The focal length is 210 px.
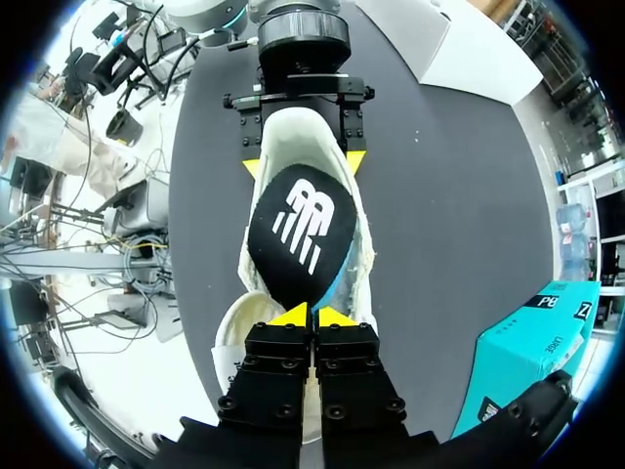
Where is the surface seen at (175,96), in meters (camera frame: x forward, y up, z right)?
(1.140, 1.101, -1.139)

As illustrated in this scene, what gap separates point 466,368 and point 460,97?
1.498ft

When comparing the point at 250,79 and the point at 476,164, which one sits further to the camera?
the point at 250,79

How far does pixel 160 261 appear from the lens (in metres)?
0.822

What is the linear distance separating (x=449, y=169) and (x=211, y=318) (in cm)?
36.7

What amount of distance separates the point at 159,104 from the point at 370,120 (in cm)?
191.0

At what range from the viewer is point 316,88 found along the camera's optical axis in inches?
6.22

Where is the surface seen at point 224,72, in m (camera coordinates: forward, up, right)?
(0.262, 0.279, -0.159)

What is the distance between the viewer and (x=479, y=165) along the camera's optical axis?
229 mm

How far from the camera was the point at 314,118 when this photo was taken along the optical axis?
0.397 feet

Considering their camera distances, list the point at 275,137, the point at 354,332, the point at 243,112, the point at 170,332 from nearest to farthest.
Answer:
the point at 354,332 → the point at 275,137 → the point at 243,112 → the point at 170,332

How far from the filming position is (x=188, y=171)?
9.47 inches

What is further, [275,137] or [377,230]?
[377,230]

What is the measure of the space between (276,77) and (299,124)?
7.7 centimetres

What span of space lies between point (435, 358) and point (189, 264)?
0.346m

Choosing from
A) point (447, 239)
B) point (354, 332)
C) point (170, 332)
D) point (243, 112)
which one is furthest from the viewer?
point (170, 332)

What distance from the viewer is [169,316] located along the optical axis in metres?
0.710

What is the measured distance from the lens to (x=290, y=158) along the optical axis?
0.483 ft

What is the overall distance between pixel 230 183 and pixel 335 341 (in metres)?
0.219

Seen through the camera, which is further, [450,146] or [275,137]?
[450,146]

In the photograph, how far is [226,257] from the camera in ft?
0.741

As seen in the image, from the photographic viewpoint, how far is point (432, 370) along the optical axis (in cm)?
20.1

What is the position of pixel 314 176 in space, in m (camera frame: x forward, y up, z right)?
(0.138, 0.037, 0.001)
